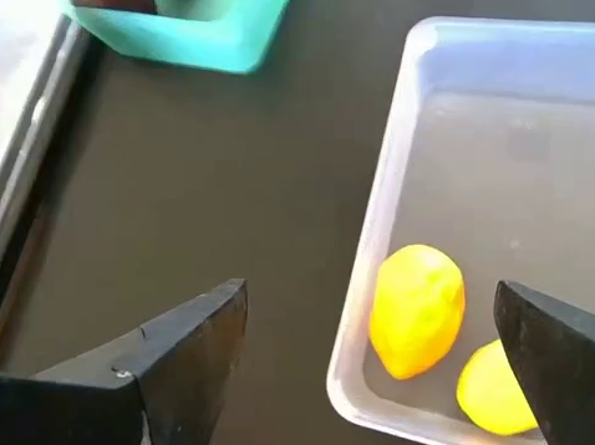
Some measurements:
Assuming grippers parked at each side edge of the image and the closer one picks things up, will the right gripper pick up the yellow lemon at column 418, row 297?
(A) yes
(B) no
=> A
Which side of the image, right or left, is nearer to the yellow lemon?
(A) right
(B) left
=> A
